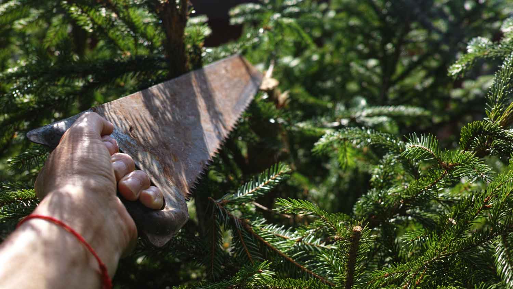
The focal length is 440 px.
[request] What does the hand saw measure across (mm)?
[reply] 121
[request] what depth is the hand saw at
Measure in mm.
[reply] 538
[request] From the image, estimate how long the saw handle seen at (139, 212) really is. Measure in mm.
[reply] 160
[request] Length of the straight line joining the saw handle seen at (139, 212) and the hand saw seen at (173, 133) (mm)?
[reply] 149
